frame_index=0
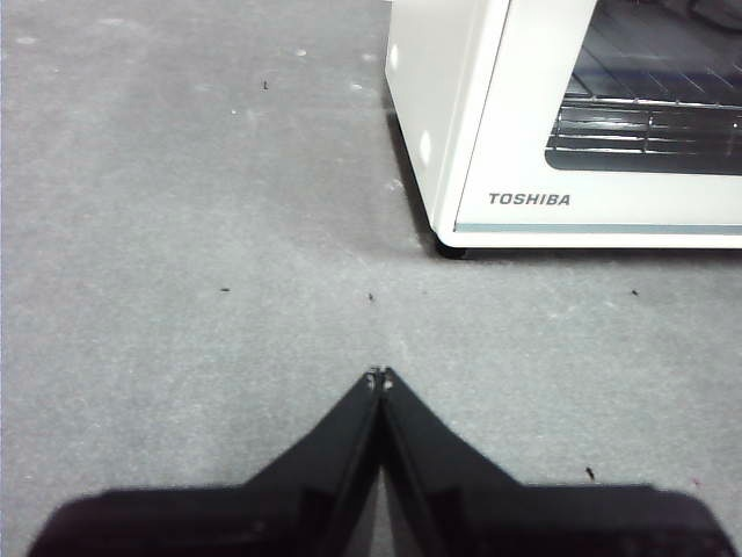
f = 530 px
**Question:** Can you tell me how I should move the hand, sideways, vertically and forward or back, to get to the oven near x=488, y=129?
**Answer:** 44 mm right / 53 mm up / 123 mm forward.

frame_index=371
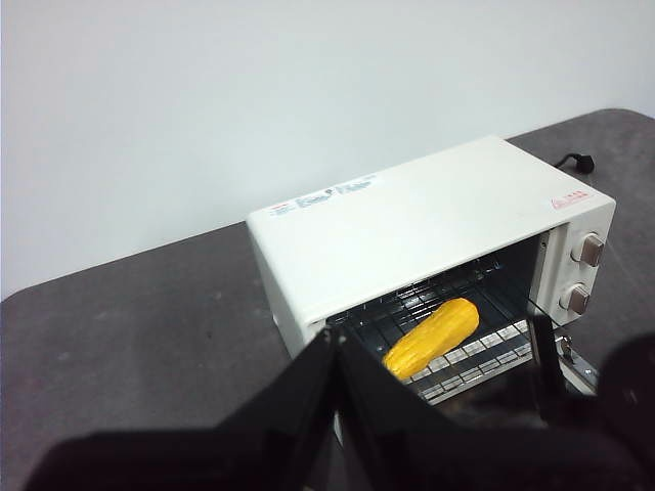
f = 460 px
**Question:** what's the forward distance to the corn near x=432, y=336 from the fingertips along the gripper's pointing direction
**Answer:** 315 mm.

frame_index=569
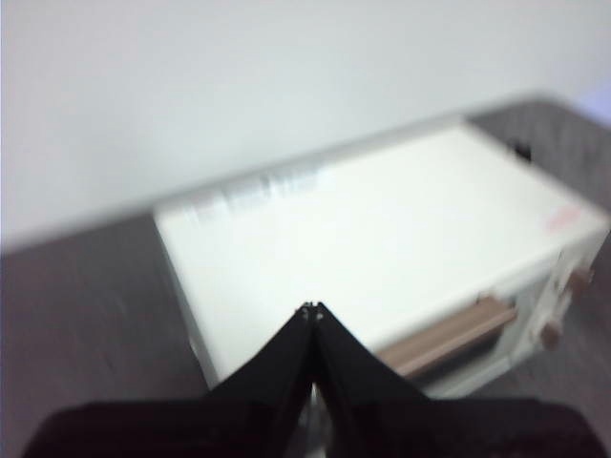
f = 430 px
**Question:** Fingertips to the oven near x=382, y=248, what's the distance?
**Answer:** 241 mm.

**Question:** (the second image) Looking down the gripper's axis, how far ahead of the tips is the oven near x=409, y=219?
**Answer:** 375 mm.

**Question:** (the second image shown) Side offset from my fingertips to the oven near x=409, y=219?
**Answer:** 79 mm right.

